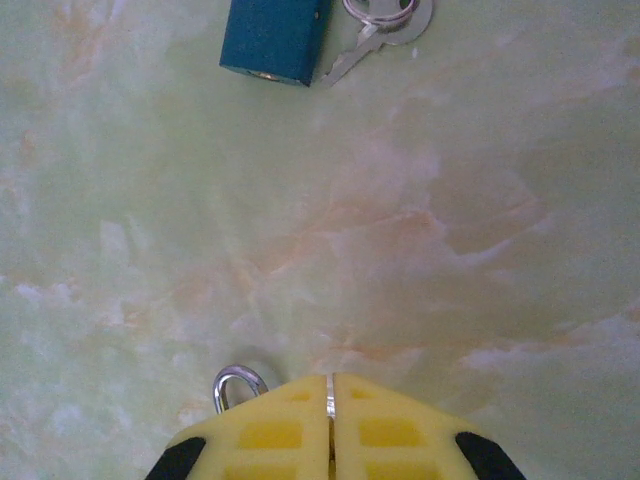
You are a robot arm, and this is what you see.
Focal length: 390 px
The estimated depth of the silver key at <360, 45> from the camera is 3.7 in.
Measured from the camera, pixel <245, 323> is 4.6 in away.
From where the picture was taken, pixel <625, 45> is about 2.9 in away.
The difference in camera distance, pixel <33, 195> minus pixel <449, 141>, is 2.5 in.
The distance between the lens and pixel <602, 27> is 2.9 in.
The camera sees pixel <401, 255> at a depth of 3.7 in.
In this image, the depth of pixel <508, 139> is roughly 3.3 in.
